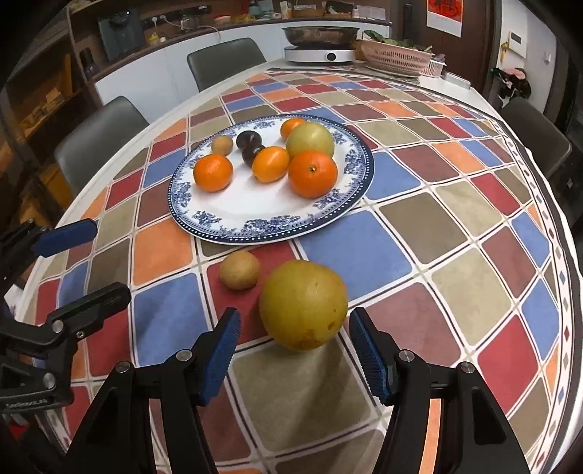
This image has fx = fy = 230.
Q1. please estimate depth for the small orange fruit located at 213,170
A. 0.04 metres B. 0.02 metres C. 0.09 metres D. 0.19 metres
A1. D

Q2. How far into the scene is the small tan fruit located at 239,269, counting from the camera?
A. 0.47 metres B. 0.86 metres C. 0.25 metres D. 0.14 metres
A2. D

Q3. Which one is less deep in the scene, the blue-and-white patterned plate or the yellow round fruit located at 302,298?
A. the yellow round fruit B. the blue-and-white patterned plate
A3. A

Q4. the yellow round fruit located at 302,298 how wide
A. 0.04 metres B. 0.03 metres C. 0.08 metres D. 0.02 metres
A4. A

